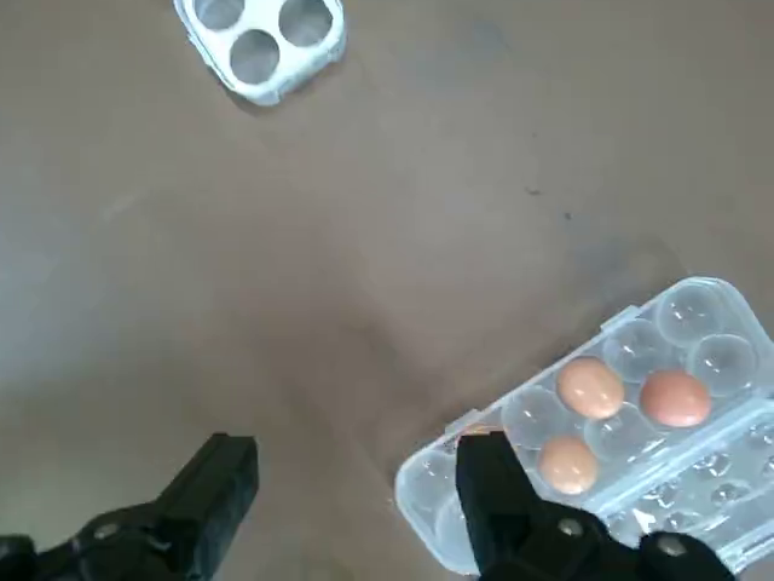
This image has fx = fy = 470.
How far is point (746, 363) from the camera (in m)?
0.36
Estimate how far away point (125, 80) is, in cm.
37.5
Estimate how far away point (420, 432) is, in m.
0.40
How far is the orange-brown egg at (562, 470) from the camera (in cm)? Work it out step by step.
Physical span ≈ 4.1 cm
Opposite edges: (549, 484), (586, 446)
Apparent span = √((586 − 549)² + (484 − 446)²) = 53 px
Depth = focal length × physical span ÷ apparent span = 470 × 4.1 ÷ 53 = 36.4 cm
